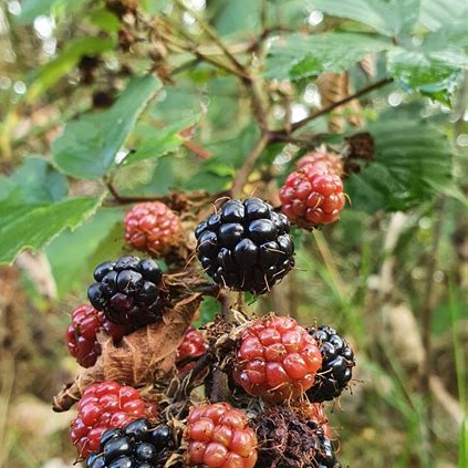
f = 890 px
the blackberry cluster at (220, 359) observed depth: 6.2in
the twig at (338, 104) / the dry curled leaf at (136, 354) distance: 3.1in
